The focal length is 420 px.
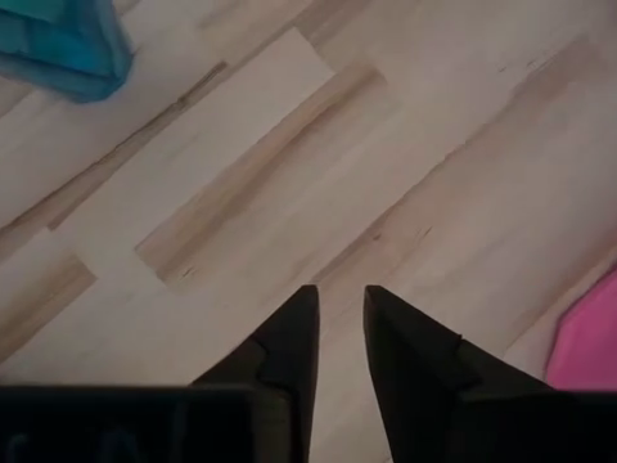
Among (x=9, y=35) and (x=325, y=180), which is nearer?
(x=9, y=35)

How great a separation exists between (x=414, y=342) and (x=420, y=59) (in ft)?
0.86

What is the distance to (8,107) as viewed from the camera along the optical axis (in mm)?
252

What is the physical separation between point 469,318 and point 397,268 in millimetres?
68

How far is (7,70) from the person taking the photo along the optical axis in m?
0.18

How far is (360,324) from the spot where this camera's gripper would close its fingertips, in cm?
19.0

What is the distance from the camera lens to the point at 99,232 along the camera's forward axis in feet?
0.86

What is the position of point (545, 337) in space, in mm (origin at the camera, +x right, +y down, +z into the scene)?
(180, 81, 315)

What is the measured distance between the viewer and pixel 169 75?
0.26 meters

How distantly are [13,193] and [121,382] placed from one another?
137 millimetres

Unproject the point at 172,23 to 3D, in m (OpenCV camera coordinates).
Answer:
(-0.086, -0.132, 0.263)

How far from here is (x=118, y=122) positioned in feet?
0.86

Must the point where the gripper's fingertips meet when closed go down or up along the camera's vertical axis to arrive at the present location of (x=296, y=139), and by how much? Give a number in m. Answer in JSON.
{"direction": "up", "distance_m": 0.081}

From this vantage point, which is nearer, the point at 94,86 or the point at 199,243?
the point at 94,86

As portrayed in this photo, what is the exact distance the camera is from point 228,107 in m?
0.27

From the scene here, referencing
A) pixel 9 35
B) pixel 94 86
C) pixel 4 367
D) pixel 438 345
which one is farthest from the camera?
pixel 4 367

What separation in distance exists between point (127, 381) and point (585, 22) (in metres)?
0.41

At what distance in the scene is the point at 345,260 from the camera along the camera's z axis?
28.8cm

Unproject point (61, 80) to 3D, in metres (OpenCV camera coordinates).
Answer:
(-0.127, -0.077, 0.210)

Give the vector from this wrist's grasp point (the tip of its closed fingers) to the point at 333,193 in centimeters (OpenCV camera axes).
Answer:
(0.8, -4.6, 17.4)

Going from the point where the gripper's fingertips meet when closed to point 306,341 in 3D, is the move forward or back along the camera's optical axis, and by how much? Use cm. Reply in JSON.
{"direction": "back", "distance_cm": 3.5}

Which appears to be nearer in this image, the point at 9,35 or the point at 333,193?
the point at 9,35

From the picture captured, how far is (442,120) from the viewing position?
0.29 metres

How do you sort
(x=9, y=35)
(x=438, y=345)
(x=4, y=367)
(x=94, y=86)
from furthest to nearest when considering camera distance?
(x=4, y=367) → (x=94, y=86) → (x=9, y=35) → (x=438, y=345)

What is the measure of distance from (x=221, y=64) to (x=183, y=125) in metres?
0.05

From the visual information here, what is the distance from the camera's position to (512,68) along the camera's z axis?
11.78 inches

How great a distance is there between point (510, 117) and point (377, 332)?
270 mm
